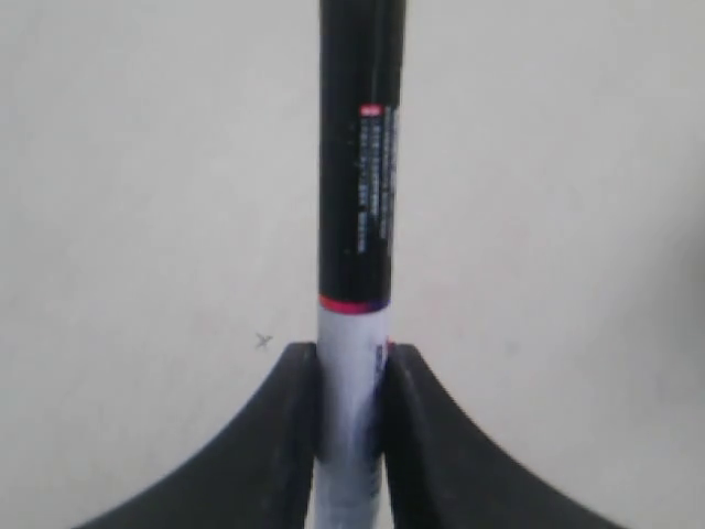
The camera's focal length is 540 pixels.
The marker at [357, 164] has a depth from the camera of 3.4 in.
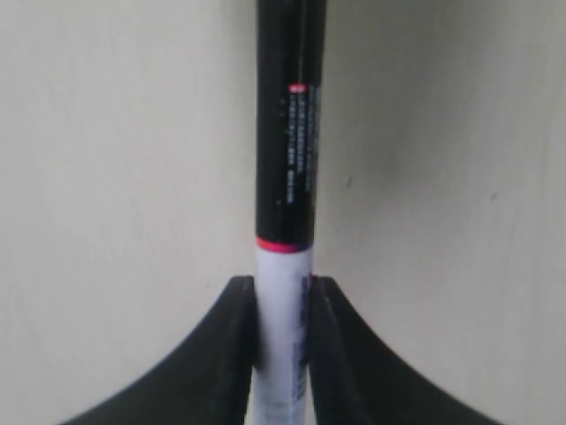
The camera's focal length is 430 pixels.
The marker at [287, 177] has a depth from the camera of 3.5 in.
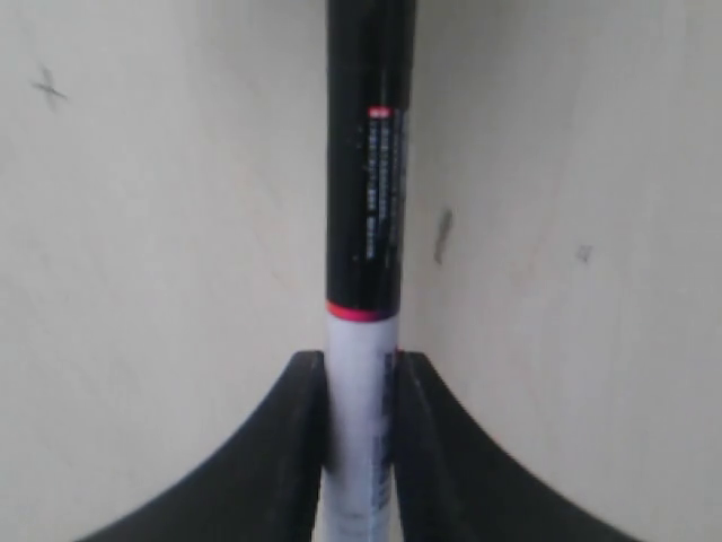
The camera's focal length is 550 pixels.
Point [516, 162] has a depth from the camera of 4.9 in.
